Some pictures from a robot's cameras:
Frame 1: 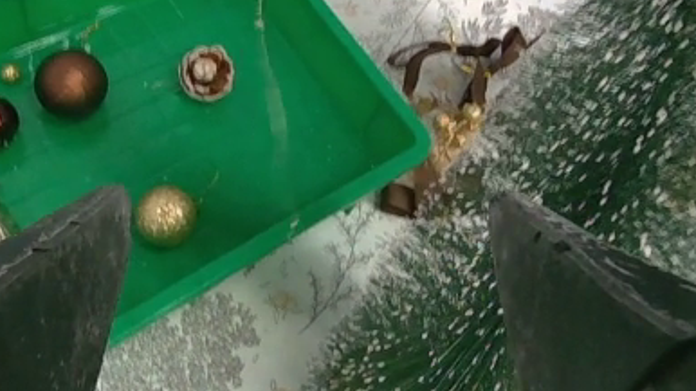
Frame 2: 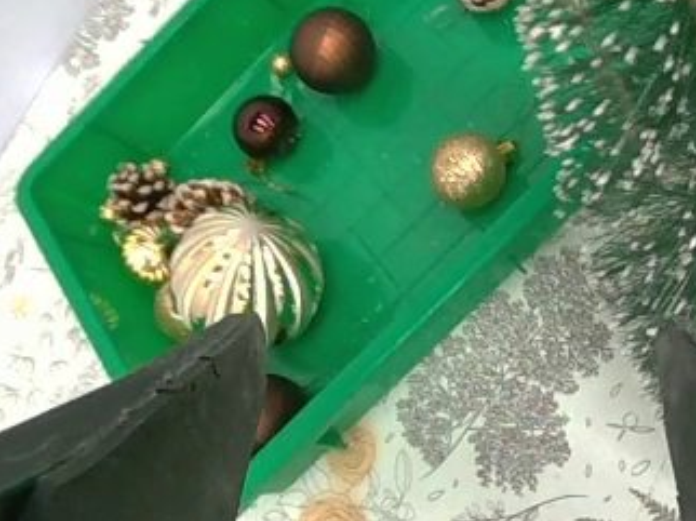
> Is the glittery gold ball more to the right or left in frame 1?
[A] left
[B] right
A
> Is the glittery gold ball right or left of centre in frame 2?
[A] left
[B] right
B
